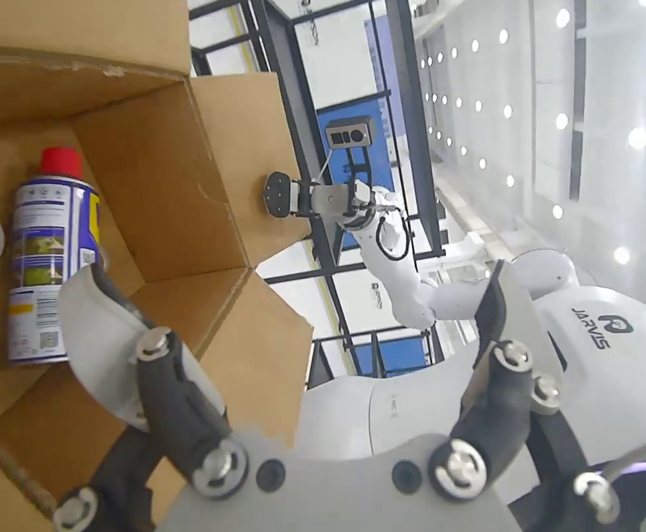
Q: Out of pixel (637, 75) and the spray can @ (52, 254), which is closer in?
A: The spray can @ (52, 254).
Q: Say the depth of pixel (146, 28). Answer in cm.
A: 25.0 cm.
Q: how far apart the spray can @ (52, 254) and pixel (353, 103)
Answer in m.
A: 2.910 m.
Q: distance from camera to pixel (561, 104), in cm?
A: 458.1 cm.
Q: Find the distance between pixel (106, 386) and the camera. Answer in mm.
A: 78 mm.
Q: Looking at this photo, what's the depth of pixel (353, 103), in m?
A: 2.748 m.
